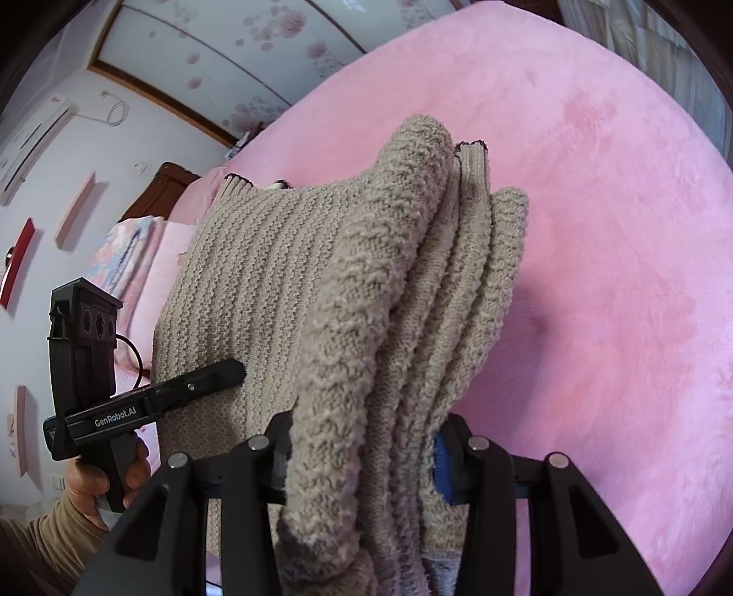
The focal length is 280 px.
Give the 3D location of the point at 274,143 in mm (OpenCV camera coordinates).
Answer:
(-392, -724, 963)

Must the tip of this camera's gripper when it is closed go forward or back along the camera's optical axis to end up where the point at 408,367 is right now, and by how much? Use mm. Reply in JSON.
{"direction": "back", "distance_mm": 41}

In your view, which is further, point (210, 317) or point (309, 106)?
point (309, 106)

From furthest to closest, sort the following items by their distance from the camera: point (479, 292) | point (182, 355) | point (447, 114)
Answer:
point (447, 114) > point (182, 355) > point (479, 292)

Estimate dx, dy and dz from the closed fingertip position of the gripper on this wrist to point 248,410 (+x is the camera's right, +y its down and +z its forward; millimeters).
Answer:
(-73, 20, 22)

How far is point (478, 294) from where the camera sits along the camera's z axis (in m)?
0.102

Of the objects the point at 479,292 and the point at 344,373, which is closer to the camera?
the point at 344,373

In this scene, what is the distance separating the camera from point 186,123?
4.928ft

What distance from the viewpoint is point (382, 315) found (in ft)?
0.265

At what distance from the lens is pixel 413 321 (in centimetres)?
9.0

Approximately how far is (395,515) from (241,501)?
5.7 centimetres

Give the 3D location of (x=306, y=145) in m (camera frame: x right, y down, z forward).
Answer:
(-0.185, -0.513, 0.715)

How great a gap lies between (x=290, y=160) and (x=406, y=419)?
87.7cm

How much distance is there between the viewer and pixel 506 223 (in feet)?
0.341

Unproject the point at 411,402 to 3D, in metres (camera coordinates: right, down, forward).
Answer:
(0.015, 0.029, 0.089)

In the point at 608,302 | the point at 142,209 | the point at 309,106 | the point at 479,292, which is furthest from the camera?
the point at 142,209

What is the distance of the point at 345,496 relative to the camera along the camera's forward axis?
6.7cm

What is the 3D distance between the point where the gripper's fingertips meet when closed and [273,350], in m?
0.067

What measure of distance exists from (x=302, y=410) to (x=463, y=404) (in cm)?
20.8

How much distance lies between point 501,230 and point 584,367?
173mm

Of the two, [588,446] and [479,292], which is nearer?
[479,292]

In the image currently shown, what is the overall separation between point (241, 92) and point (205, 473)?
2352 millimetres

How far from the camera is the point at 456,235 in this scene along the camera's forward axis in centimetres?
10.9

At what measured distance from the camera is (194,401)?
148mm

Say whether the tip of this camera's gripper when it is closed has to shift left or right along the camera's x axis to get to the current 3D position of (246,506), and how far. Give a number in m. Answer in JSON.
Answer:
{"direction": "left", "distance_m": 0.030}

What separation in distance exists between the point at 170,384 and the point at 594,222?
1.248ft

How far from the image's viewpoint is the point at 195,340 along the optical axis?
0.513 ft
